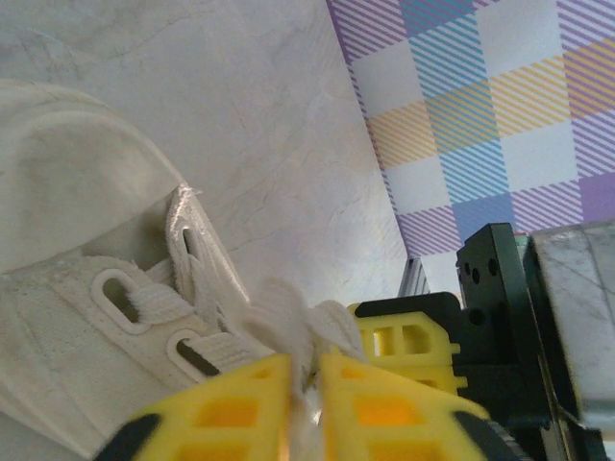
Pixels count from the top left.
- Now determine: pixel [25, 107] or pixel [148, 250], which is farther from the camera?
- Pixel [148, 250]
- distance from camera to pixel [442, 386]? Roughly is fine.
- Approx. 13 cm
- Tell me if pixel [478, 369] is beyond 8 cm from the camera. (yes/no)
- Yes
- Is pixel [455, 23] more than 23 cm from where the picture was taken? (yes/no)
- Yes
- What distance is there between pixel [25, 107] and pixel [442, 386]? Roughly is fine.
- Approx. 15 cm
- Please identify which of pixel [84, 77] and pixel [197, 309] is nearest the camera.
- Pixel [197, 309]
